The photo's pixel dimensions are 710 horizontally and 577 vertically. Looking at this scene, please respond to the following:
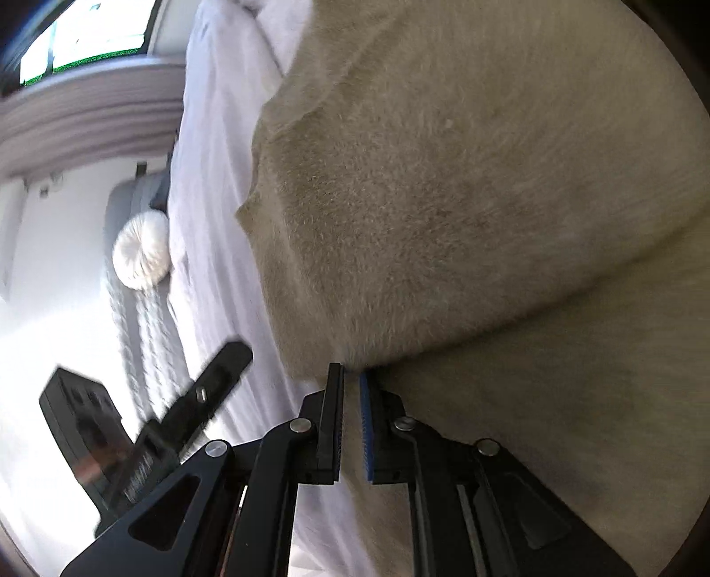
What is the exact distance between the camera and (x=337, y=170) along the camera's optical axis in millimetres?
111

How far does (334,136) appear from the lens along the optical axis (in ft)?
0.36

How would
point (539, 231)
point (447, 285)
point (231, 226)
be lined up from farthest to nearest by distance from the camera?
point (231, 226) → point (447, 285) → point (539, 231)

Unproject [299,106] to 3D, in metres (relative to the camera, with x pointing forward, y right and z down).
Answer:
(0.124, -0.029, -0.111)

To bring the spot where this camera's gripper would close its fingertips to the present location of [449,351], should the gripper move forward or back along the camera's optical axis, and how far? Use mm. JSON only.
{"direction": "back", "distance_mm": 40}

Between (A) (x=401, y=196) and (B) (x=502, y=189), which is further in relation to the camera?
(A) (x=401, y=196)

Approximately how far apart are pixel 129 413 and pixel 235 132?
1.53 metres

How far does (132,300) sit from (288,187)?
1.37 m

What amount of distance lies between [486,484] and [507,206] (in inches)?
2.97

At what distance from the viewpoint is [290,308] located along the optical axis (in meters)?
0.15

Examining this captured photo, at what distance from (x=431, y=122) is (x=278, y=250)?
113 mm

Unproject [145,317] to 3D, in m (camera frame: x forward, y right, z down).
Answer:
(1.043, -0.978, 0.064)

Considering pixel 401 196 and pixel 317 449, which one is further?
pixel 401 196

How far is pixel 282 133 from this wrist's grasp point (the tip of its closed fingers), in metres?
0.14

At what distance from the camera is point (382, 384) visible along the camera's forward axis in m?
0.11

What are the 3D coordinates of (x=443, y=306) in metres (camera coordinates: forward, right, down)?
(0.084, 0.030, 0.001)

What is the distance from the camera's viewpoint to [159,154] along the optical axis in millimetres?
1515

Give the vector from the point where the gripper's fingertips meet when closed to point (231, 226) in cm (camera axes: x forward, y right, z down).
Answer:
(12.0, -11.9, -11.4)

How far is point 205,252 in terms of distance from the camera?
1.130 ft

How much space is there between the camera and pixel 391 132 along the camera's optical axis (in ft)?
0.28

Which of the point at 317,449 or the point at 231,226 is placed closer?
the point at 317,449

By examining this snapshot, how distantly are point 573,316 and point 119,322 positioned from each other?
1.56 meters

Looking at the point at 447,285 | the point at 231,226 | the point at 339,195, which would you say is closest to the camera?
the point at 447,285

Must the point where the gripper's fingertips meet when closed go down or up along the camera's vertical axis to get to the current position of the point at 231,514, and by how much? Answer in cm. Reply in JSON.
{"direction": "down", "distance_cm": 1.8}

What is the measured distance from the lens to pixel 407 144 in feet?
0.27

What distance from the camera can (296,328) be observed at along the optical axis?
0.15 meters

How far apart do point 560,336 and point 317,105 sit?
0.471 ft
